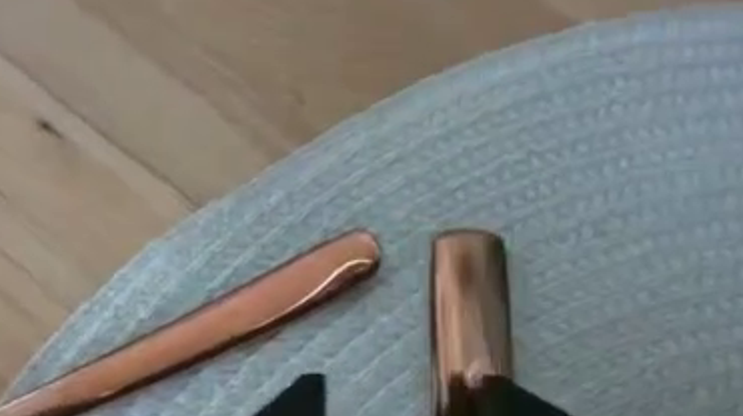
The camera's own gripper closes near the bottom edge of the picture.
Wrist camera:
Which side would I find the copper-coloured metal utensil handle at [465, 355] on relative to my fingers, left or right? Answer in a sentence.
In the photo, the copper-coloured metal utensil handle at [465, 355] is found to the right of the gripper.
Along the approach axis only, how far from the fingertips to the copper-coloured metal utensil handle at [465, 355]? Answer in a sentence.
Along the gripper's pointing direction, the copper-coloured metal utensil handle at [465, 355] lies ahead of the fingertips by 0.5 inches.
